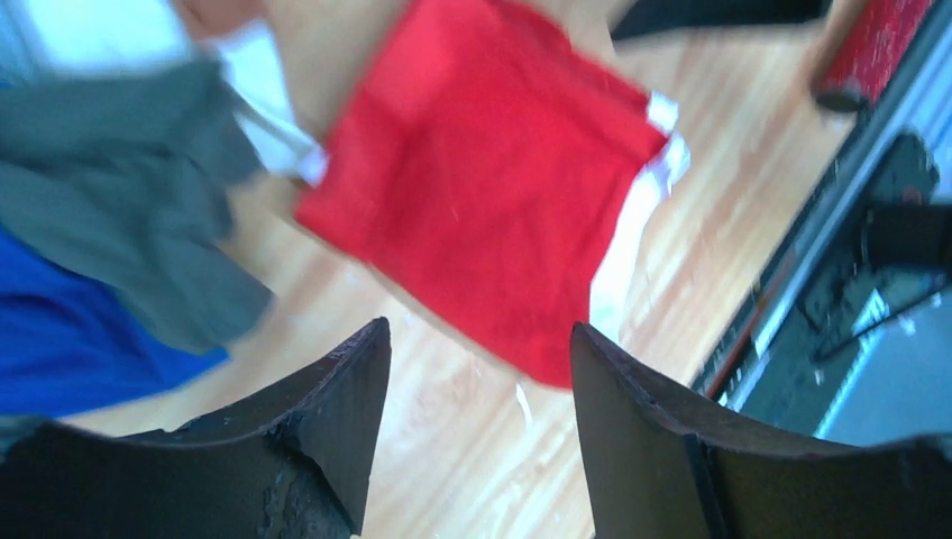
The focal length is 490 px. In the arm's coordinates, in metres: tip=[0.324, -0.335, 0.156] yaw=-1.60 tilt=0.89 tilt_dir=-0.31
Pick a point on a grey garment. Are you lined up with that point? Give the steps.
Grey garment: at (127, 151)
Spot straight below the gripper: (410, 296)
Gap right in the picture ≈ -0.117 m
Gap up in the picture ≈ 0.061 m
Picture right, in the arm's axes = (cos(yaw), sin(yaw)) = (cos(-1.60), sin(-1.60)) = (-0.029, -1.000)
Picture up, in the arm's axes = (-sin(yaw), cos(yaw)) = (1.000, -0.029)
Move = gap right · picture right + gap up · picture up = -0.117 · (-0.029, -1.000) + 0.061 · (1.000, -0.029) = (0.064, 0.115) m
New position = tip + move = (0.324, -0.335) + (0.064, 0.115) = (0.388, -0.220) m
Length of the move = √(0.064² + 0.115²) = 0.132 m
Lined up (within 0.02 m)? 0.132 ≥ 0.02, so no
